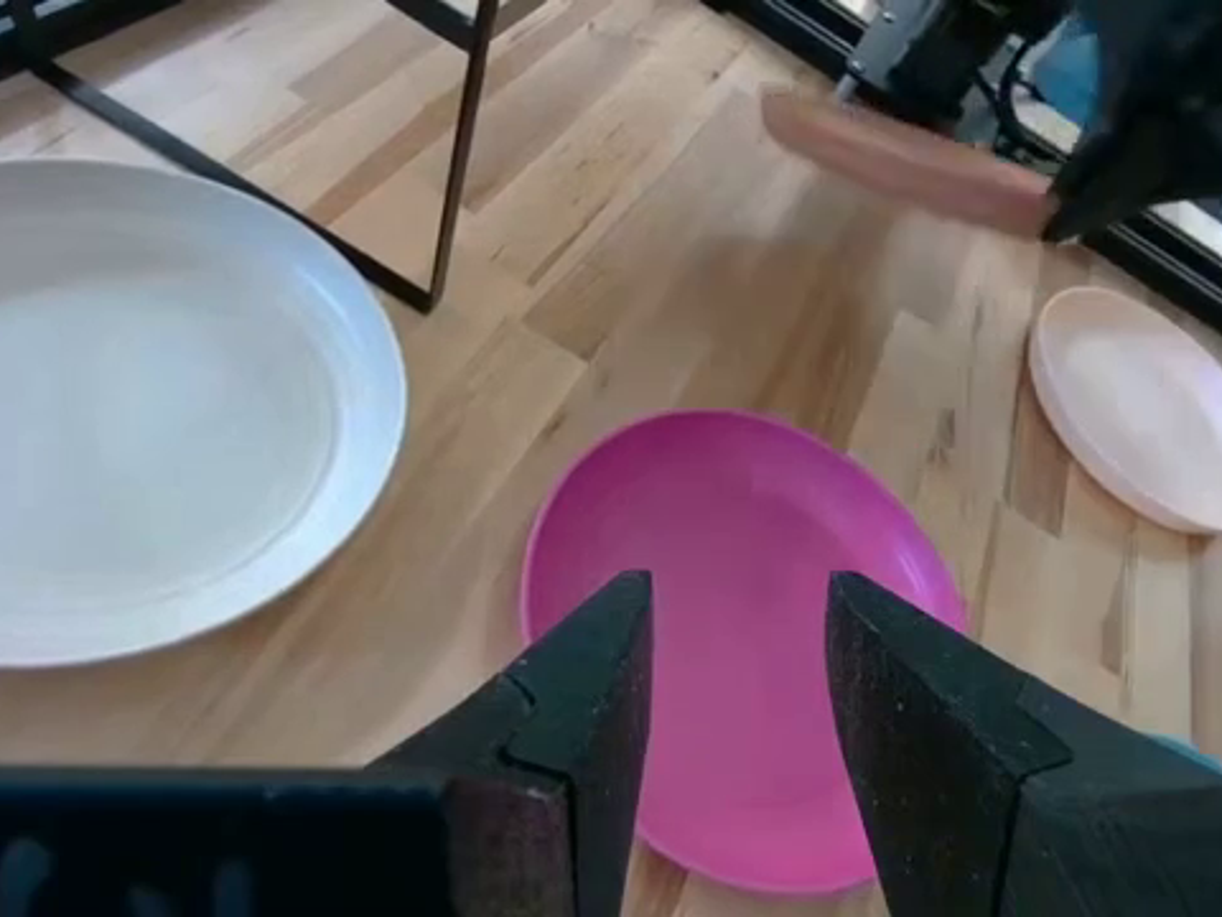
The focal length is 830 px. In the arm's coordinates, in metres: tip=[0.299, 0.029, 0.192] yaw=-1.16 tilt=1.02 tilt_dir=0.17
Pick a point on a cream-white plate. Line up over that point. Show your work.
Cream-white plate: pixel (87, 411)
Spot straight below the gripper: (481, 872)
Offset right in the image ≈ -0.162 m
Offset up in the image ≈ 0.137 m
Image right, in the arm's axes = (cos(yaw), sin(yaw)) = (cos(-1.16), sin(-1.16)) = (0.399, -0.917)
Image up, in the arm's axes = (-sin(yaw), cos(yaw)) = (0.917, 0.399)
Move = offset right * image right + offset up * image up = -0.162 * (0.399, -0.917) + 0.137 * (0.917, 0.399) = (0.061, 0.203) m
Target = tip + move = (0.299, 0.029) + (0.061, 0.203) = (0.360, 0.232) m
Length of the move = sqrt(0.061^2 + 0.203^2) = 0.212 m
Lined up before moving (within 0.02 m)? 0.212 >= 0.02, so no
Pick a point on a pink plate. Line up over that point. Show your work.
Pink plate: pixel (747, 640)
Spot straight below the gripper: (481, 872)
Offset right in the image ≈ 0.097 m
Offset up in the image ≈ 0.094 m
Image right, in the arm's axes = (cos(yaw), sin(yaw)) = (cos(-1.16), sin(-1.16)) = (0.399, -0.917)
Image up, in the arm's axes = (-sin(yaw), cos(yaw)) = (0.917, 0.399)
Move = offset right * image right + offset up * image up = 0.097 * (0.399, -0.917) + 0.094 * (0.917, 0.399) = (0.125, -0.051) m
Target = tip + move = (0.299, 0.029) + (0.125, -0.051) = (0.424, -0.022) m
Length of the move = sqrt(0.125^2 + (-0.051)^2) = 0.135 m
Lined up before moving (within 0.02 m)? 0.135 >= 0.02, so no
